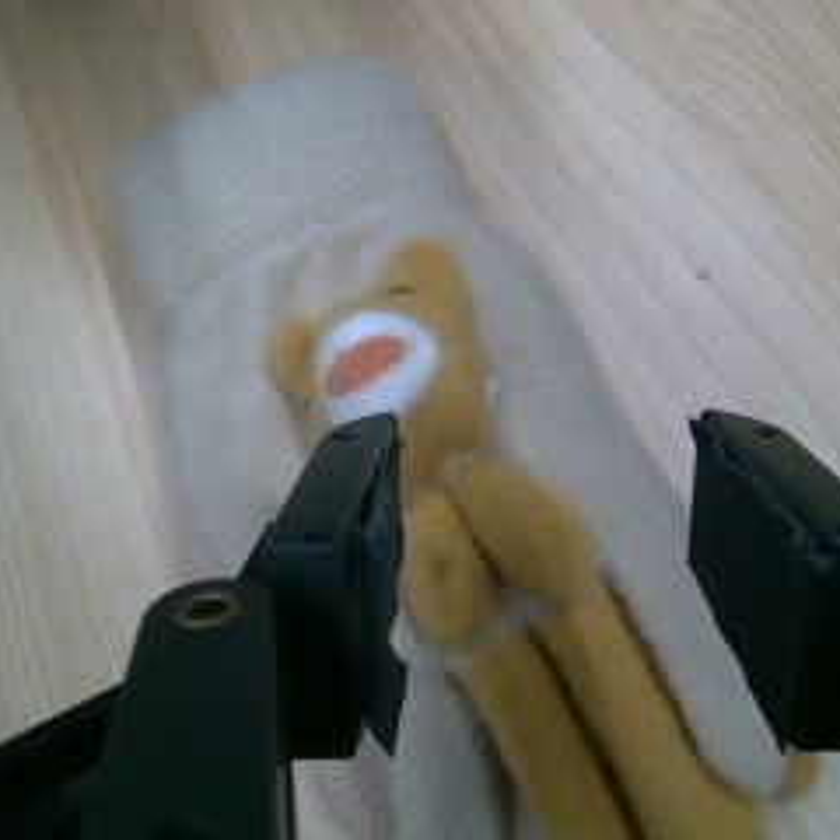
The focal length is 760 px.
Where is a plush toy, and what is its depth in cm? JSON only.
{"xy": [509, 600], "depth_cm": 13.8}
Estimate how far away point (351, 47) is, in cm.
21.9
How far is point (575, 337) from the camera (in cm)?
15.6
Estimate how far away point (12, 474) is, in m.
0.179
